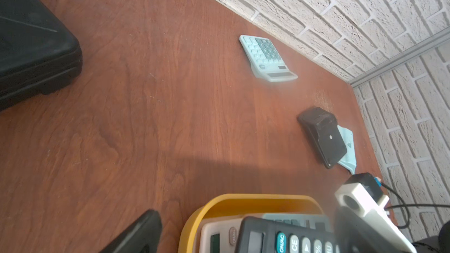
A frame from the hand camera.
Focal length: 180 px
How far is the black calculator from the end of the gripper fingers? roughly 11.5 centimeters
